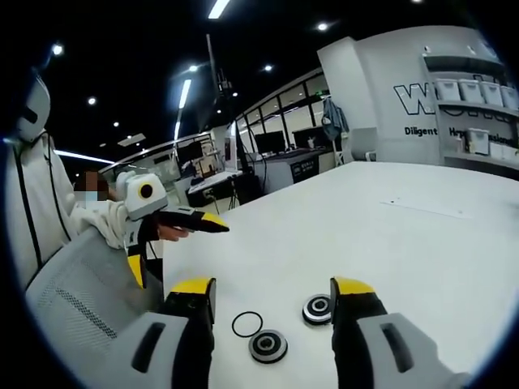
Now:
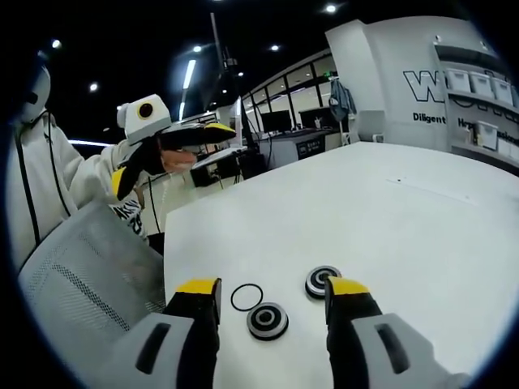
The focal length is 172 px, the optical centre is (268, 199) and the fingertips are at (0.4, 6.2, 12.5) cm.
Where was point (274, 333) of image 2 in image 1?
[275, 356]
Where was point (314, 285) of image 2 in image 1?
[310, 313]
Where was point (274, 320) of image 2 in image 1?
[274, 346]
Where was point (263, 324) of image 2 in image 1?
[264, 349]
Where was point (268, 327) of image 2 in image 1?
[269, 351]
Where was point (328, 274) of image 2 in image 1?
[324, 302]
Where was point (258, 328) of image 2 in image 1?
[259, 353]
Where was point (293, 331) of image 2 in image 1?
[292, 354]
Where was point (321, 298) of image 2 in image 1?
[318, 324]
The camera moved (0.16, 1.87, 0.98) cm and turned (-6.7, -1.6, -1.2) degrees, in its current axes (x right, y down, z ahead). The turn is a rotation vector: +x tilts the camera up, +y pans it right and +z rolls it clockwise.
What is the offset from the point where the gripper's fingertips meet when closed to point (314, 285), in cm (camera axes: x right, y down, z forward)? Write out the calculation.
Match in image 1: (310, 313)
Lens distortion: too large to triangulate
Depth ≈ 16.8 cm
Right of the camera ≈ 5.1 cm
Down from the camera ≈ 9.6 cm
Offset = (right, down, depth) - fingertips = (5.1, 9.6, 16.8) - (0.4, 6.2, 12.5) = (4.7, 3.4, 4.3) cm
Between the fingers? no
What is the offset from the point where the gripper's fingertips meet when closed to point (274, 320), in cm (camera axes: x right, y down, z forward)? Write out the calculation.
Match in image 1: (274, 346)
Lens distortion: too large to triangulate
Depth ≈ 13.7 cm
Right of the camera ≈ 0.6 cm
Down from the camera ≈ 11.8 cm
Offset = (right, down, depth) - fingertips = (0.6, 11.8, 13.7) - (0.4, 6.2, 12.5) = (0.2, 5.6, 1.2) cm
Between the fingers? no
